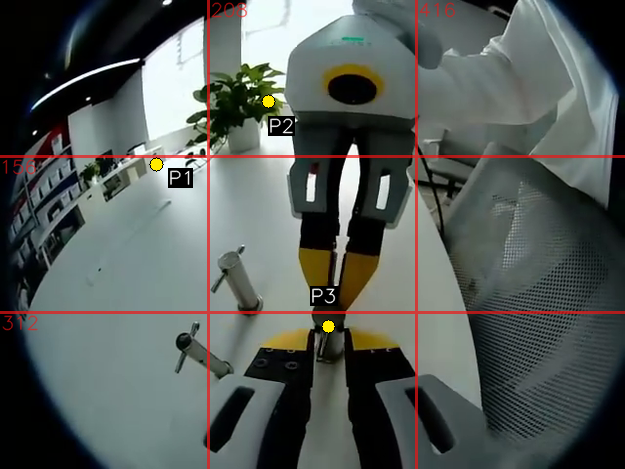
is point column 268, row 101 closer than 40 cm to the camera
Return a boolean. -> false
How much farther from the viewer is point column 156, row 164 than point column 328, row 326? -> Around 204.7 cm deeper.
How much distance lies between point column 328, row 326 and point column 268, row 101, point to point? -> approx 84.6 cm
